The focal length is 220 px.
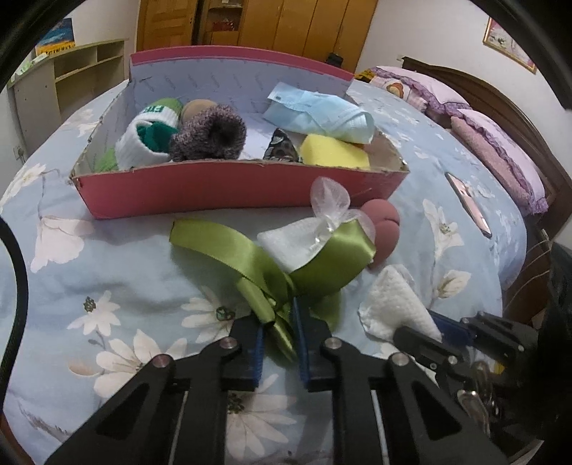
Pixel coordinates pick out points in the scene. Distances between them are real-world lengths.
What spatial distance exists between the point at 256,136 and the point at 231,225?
0.125m

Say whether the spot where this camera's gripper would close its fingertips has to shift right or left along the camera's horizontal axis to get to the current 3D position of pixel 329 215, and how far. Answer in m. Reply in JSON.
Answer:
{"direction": "right", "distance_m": 0.035}

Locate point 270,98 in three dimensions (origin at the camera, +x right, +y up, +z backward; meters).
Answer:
(-0.007, 0.161, -0.203)

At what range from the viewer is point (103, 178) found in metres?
0.100

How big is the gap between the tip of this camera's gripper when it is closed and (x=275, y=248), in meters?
0.033

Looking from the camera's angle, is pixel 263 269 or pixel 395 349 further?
pixel 395 349

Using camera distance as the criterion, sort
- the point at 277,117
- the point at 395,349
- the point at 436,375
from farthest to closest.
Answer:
1. the point at 277,117
2. the point at 395,349
3. the point at 436,375

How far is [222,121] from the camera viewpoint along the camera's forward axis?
11.5cm

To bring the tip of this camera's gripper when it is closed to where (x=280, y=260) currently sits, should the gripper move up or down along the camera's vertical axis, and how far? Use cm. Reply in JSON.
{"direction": "up", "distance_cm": 2.5}

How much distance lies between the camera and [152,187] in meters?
0.120

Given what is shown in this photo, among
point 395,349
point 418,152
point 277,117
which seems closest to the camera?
point 395,349

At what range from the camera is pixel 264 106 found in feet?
0.805

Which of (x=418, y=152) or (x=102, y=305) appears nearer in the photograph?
(x=102, y=305)

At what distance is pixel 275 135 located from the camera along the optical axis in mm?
159

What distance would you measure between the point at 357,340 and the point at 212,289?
0.096 m

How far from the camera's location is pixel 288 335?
99mm

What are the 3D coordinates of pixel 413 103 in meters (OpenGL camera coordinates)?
(0.827, 0.851, -0.929)

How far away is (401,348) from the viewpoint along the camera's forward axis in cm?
12.4

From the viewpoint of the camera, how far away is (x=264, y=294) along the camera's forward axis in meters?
0.102

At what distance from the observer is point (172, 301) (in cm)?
11.1

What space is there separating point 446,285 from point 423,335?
0.262 ft

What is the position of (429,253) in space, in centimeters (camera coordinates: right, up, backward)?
(15.1, -0.9, -18.0)

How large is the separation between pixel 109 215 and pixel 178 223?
65 mm

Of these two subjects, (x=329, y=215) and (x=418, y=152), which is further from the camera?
(x=418, y=152)

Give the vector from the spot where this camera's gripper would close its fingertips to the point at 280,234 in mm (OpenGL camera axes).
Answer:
(3, 41, -8)

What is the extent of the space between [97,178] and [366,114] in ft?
0.777

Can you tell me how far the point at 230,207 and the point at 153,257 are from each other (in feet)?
0.216
